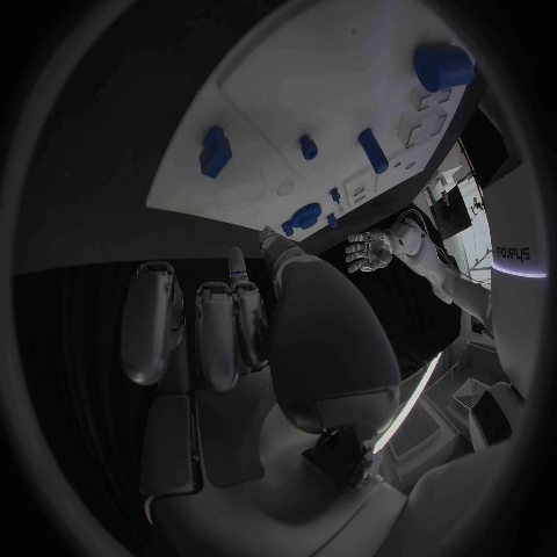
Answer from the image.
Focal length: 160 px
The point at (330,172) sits 16.7 centimetres from the camera.
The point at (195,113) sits 7.2 centimetres from the camera.
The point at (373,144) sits 11.2 centimetres from the camera.
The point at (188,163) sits 10.2 centimetres from the camera.
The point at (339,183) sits 22.7 centimetres from the camera.
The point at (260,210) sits 21.9 centimetres from the camera.
